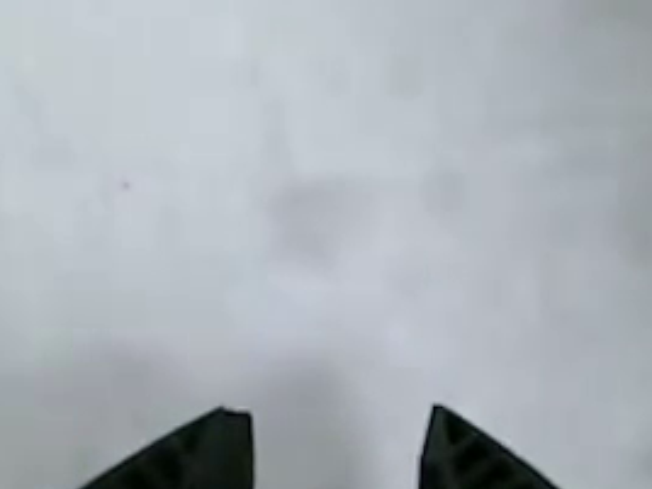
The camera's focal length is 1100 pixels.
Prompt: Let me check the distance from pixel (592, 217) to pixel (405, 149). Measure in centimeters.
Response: 2.6cm

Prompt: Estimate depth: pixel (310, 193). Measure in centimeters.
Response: 15.0cm

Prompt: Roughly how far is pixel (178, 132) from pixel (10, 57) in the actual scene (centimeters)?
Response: 2.7cm

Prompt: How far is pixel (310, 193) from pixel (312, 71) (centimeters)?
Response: 1.7cm

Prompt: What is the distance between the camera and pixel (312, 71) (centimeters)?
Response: 15.2cm

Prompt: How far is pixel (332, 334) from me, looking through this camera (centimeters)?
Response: 14.6cm

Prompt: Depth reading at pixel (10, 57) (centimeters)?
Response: 15.7cm

